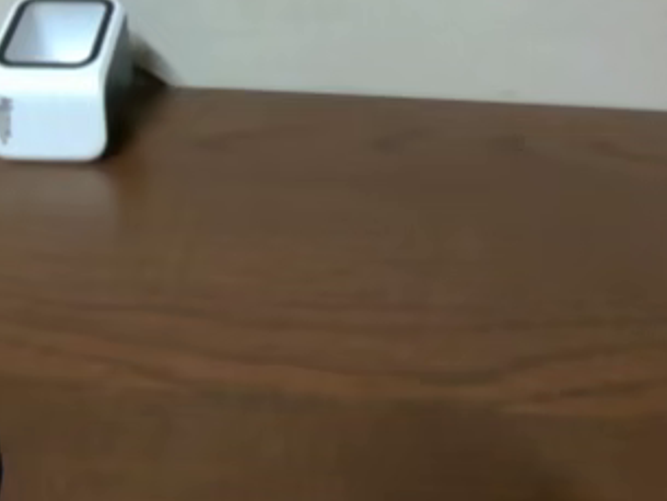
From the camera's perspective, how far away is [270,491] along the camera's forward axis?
0.288 metres

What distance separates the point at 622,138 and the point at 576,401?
29.7cm

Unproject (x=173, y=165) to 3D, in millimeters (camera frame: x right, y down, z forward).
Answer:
(-113, -61, 502)

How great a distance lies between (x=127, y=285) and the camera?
0.390 metres

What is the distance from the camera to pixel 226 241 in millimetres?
427

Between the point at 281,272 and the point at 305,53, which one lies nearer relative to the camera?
the point at 281,272

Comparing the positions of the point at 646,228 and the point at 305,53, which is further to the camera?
the point at 305,53

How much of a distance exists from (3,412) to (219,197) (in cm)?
19.6

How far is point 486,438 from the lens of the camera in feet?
1.020

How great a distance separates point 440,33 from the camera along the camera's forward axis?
1.885 ft

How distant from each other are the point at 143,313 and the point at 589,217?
0.927ft

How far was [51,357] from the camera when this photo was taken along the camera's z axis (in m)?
0.345

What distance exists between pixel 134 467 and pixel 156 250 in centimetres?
15.2

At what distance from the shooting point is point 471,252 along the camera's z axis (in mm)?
422

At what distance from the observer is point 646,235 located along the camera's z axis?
0.441m

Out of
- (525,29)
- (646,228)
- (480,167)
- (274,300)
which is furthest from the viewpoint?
(525,29)

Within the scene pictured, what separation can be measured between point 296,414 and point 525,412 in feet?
0.337

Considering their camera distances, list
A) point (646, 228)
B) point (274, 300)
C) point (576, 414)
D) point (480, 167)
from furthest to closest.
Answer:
point (480, 167)
point (646, 228)
point (274, 300)
point (576, 414)

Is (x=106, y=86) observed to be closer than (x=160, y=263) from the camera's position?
No

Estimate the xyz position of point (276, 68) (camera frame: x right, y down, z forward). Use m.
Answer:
(-0.049, -0.156, 0.600)

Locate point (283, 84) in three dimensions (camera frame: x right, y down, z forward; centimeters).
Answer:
(-4.3, -14.4, 60.8)

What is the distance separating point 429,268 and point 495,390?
0.312 feet

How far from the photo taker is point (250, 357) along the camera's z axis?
1.141 feet
